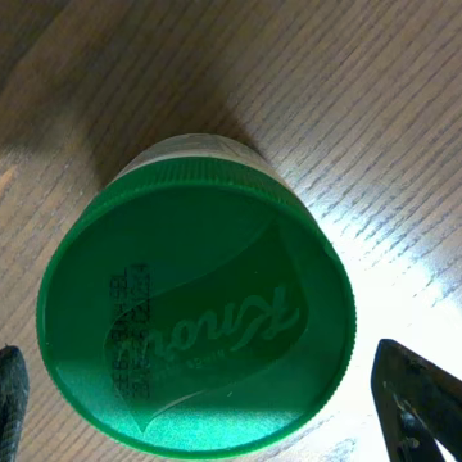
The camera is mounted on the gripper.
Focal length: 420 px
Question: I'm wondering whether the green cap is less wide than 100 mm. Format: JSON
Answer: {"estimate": true}

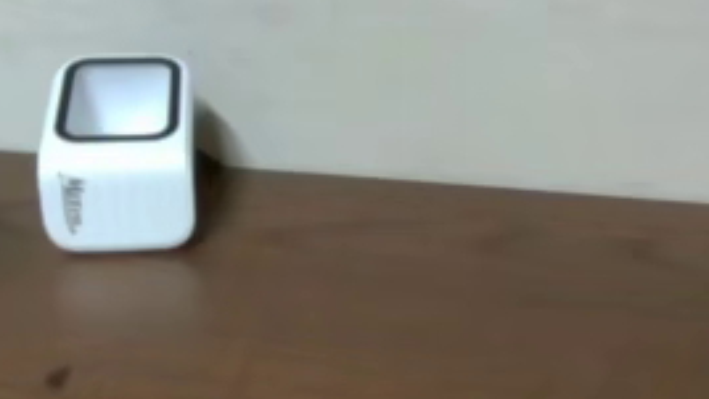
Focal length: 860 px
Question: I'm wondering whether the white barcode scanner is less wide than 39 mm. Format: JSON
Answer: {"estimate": false}

